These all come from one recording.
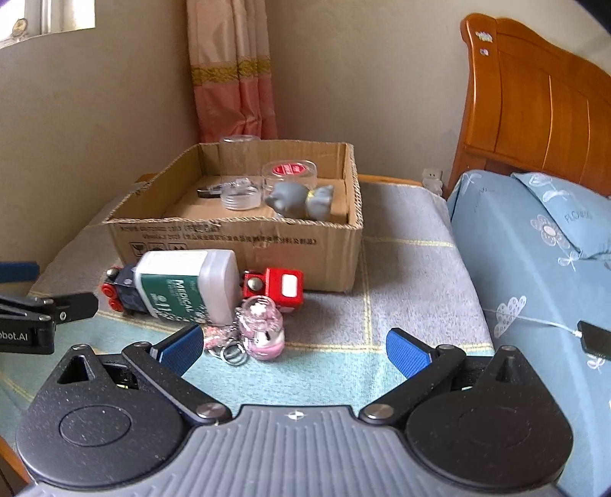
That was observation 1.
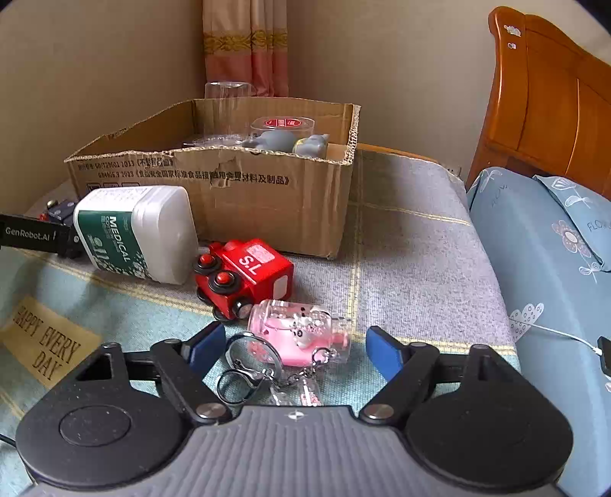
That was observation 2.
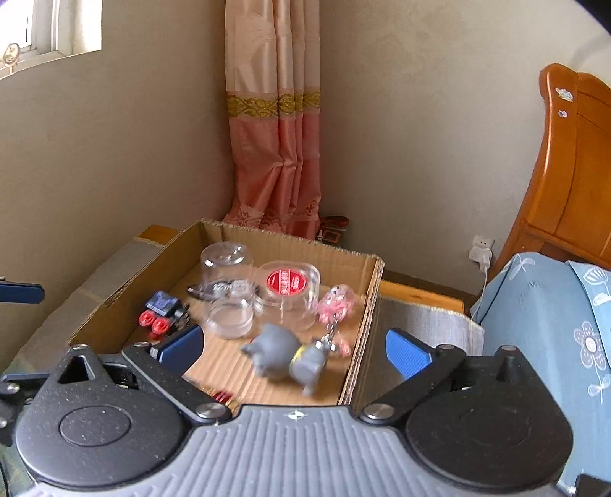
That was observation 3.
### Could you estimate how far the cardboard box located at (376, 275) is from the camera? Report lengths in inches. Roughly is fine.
roughly 12 inches

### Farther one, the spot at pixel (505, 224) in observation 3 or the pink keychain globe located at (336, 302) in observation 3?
the spot at pixel (505, 224) in observation 3

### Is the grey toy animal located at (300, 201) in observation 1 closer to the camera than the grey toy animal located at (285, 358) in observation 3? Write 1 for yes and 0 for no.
0

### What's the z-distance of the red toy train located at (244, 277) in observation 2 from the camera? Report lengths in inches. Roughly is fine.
roughly 7 inches

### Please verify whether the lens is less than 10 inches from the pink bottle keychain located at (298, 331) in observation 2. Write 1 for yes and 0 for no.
1

